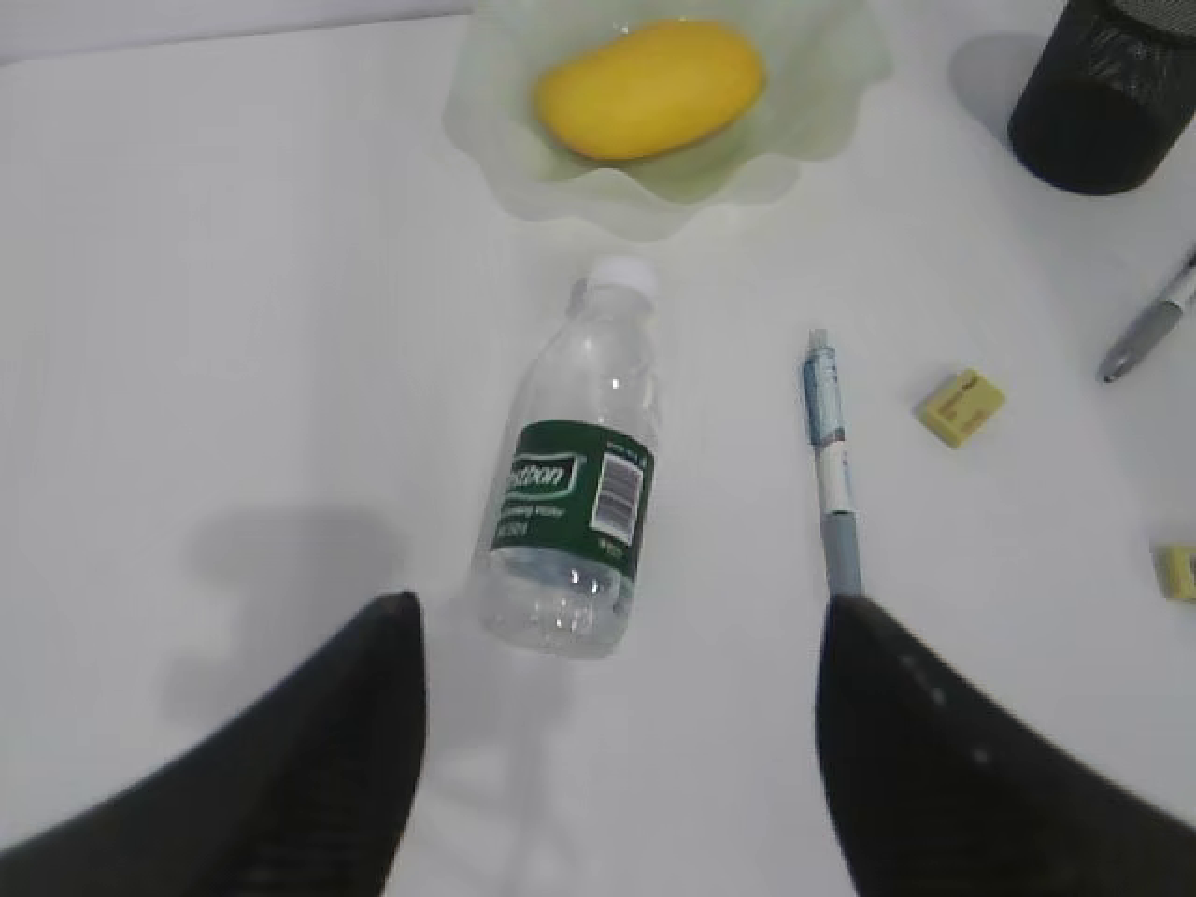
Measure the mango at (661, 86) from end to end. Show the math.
True size ≈ 11.0 cm
Opposite edges: (553, 135), (753, 46)
Apparent size = sqrt((753 - 553)^2 + (135 - 46)^2) = 219 px
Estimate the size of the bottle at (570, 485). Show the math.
True size ≈ 17.3 cm
Opposite edges: (541, 649), (612, 256)
Apparent size = sqrt((612 - 541)^2 + (649 - 256)^2) = 399 px
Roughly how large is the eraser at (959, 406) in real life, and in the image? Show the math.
True size ≈ 3.3 cm
Opposite edges: (933, 433), (985, 381)
Apparent size = sqrt((985 - 933)^2 + (433 - 381)^2) = 74 px
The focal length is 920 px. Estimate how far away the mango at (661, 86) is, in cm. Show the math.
Distance = focal length * true size / apparent size = 920 * 11.0 / 219 = 46.2 cm
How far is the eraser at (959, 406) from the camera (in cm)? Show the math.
Distance = focal length * true size / apparent size = 920 * 3.3 / 74 = 41.0 cm
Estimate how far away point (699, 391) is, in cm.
42.6
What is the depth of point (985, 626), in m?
0.372
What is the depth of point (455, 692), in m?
0.363
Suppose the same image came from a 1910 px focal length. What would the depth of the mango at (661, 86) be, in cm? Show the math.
Distance = focal length * true size / apparent size = 1910 * 11.0 / 219 = 95.9 cm
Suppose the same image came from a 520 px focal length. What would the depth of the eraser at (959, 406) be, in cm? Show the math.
Distance = focal length * true size / apparent size = 520 * 3.3 / 74 = 23.2 cm
